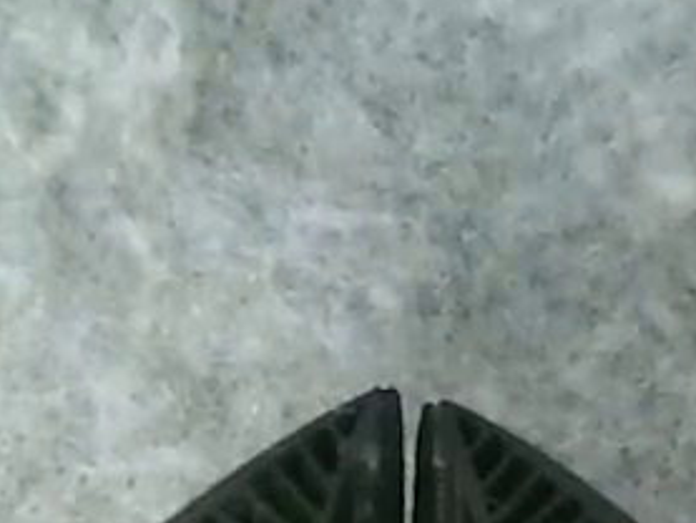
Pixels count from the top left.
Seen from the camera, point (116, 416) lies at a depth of 0.134 m.
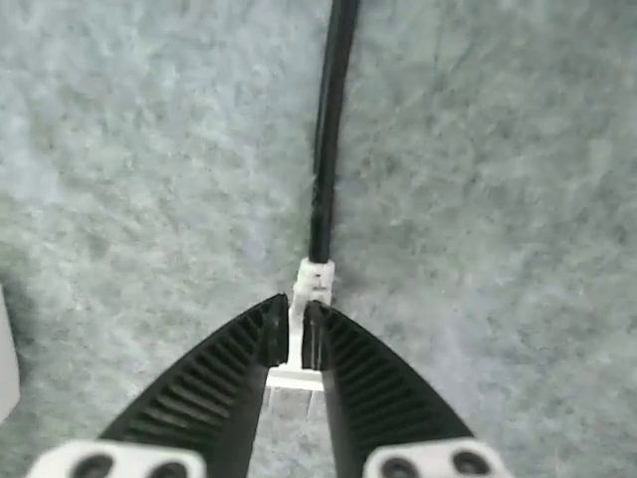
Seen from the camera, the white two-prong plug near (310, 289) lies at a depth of 0.121 m.
